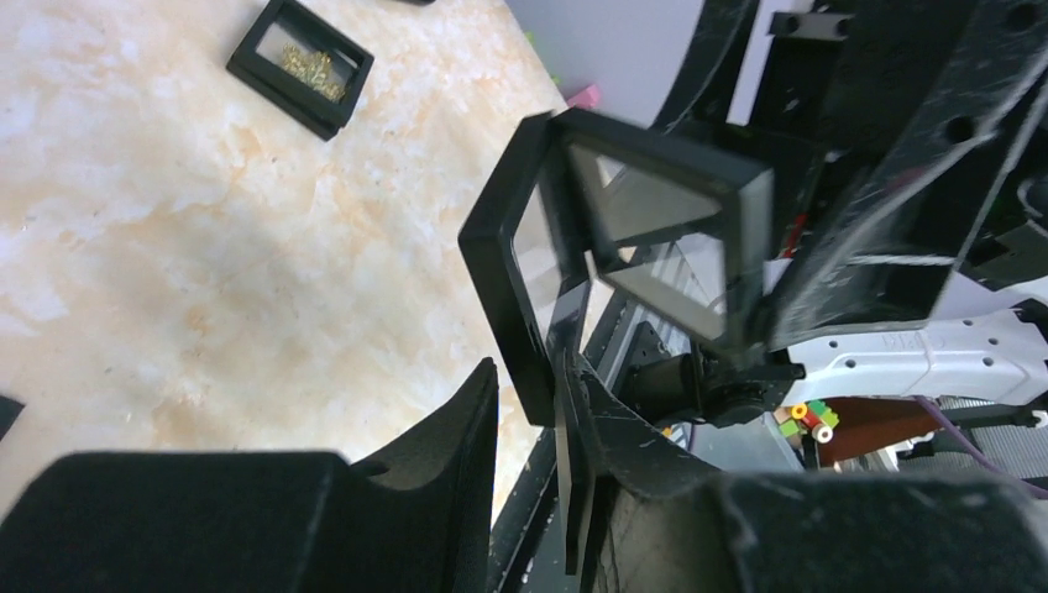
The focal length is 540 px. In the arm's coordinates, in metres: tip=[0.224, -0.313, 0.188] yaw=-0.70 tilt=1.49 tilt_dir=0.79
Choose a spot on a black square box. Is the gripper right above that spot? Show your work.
Black square box: at (295, 61)
Spot straight below the gripper: (532, 365)
Offset right in the image: about -0.058 m
Offset up in the image: about 0.241 m
Image right, in the arm's axes = (cos(yaw), sin(yaw)) = (cos(-0.70), sin(-0.70)) = (0.765, -0.644)
Image up, in the arm's axes = (-sin(yaw), cos(yaw)) = (0.644, 0.765)
Move = offset right * image right + offset up * image up = -0.058 * (0.765, -0.644) + 0.241 * (0.644, 0.765) = (0.111, 0.222) m
Goal = tip + move = (0.224, -0.313) + (0.111, 0.222) = (0.335, -0.091) m
Distance to move = sqrt(0.111^2 + 0.222^2) = 0.248 m
Lined up (within 0.02 m)? 0.248 >= 0.02, so no
